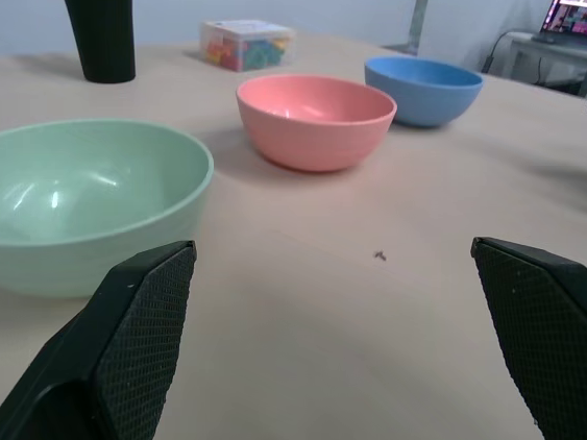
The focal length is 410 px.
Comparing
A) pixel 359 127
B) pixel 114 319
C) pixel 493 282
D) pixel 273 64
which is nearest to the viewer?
pixel 114 319

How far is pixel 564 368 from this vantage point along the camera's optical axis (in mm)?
68

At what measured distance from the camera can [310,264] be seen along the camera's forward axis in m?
0.250

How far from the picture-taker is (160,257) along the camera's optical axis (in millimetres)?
85

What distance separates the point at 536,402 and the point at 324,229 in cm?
20.8

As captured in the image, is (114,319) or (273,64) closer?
(114,319)

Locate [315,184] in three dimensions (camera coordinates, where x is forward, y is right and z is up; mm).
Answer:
(334, 18, 29)

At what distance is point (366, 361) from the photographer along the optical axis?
0.189 metres

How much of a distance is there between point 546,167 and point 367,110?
0.610ft

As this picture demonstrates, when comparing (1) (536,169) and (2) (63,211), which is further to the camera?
(1) (536,169)

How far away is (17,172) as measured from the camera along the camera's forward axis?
0.250 m

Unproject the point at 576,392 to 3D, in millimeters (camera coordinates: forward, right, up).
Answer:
(66, 46, -28)

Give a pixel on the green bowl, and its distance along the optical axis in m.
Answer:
[72,198], 0.270 m

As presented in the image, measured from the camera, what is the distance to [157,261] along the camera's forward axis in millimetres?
82

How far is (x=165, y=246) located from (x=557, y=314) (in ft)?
0.270

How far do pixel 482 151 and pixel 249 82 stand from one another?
0.244 meters

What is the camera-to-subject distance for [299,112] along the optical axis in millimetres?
418

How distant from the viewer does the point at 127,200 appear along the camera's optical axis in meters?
0.276
